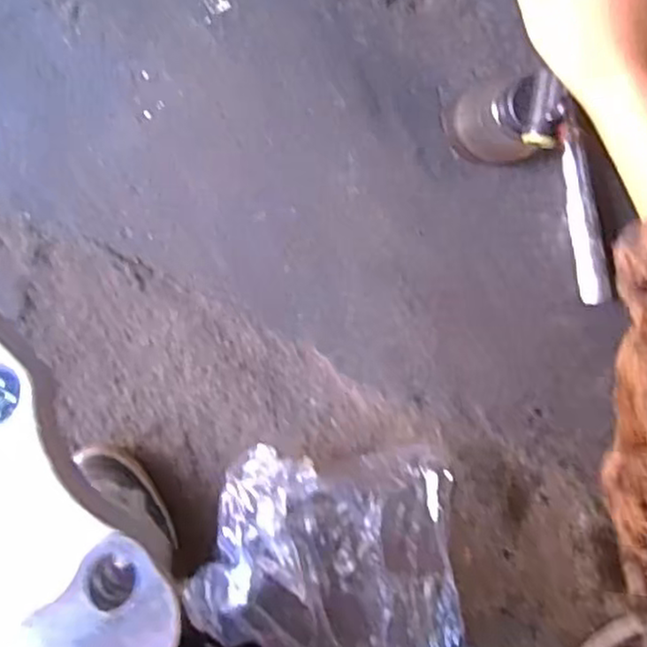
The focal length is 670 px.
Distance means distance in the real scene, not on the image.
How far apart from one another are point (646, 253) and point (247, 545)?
0.407 m

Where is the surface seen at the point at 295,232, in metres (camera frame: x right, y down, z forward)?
(-0.026, -0.083, 0.588)

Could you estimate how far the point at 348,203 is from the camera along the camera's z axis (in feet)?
1.871

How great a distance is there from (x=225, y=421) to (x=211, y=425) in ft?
0.045

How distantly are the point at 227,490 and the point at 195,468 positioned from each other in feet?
0.236

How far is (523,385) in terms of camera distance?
635mm

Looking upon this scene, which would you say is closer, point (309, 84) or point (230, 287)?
point (309, 84)

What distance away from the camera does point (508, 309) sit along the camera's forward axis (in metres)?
0.610

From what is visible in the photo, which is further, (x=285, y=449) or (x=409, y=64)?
(x=285, y=449)

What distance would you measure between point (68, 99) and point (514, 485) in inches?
21.17

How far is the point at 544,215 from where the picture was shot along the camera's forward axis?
57.5 centimetres

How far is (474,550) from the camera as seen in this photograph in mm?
664

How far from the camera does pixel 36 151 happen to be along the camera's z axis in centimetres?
59.6

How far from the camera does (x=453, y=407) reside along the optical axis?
25.37 inches

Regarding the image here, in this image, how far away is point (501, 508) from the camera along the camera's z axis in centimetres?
66.2

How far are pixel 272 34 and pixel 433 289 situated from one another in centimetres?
26.4

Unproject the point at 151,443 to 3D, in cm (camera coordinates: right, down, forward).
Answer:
(-16.2, 10.6, 64.7)

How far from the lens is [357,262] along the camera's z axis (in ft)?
1.935

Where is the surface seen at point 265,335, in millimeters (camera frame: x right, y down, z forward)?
(-56, 7, 631)

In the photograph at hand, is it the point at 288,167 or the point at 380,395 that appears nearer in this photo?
the point at 288,167

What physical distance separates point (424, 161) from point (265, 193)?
141 millimetres
